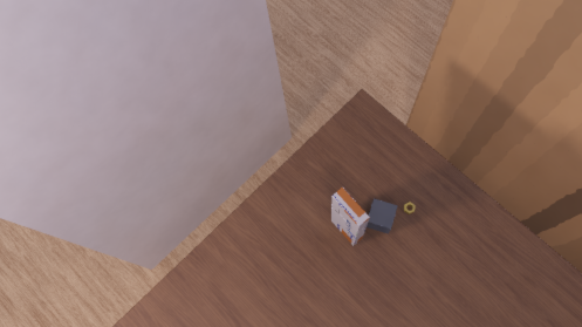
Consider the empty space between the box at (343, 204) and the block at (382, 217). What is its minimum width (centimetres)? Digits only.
1.9
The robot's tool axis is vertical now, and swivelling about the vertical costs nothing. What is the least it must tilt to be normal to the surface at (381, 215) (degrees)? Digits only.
0
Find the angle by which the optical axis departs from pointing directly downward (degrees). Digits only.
20
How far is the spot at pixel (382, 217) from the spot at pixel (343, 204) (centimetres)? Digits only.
14.9
